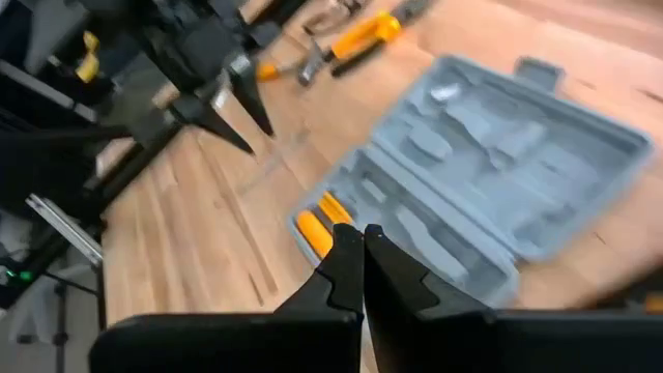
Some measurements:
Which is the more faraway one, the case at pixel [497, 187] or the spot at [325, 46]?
the spot at [325, 46]
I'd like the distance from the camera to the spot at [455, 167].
around 30.6 centimeters
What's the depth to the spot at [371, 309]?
around 8.6 centimeters
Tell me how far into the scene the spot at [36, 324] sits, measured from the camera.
around 180.3 centimeters
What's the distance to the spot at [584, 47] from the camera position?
around 30.4 centimeters
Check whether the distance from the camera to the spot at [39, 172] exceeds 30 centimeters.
yep
